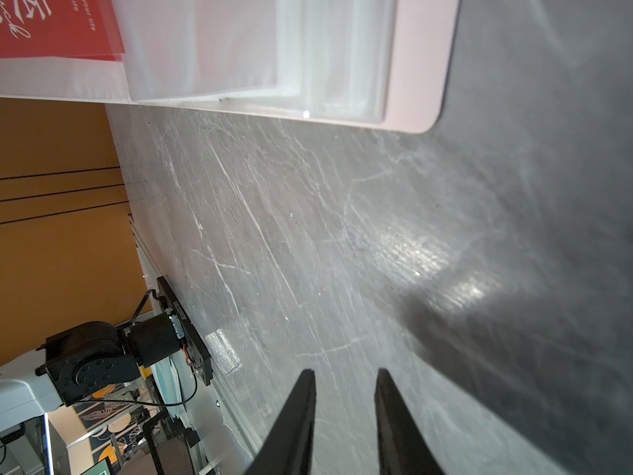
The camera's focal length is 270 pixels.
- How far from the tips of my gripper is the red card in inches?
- I'd put it at 13.2 inches.
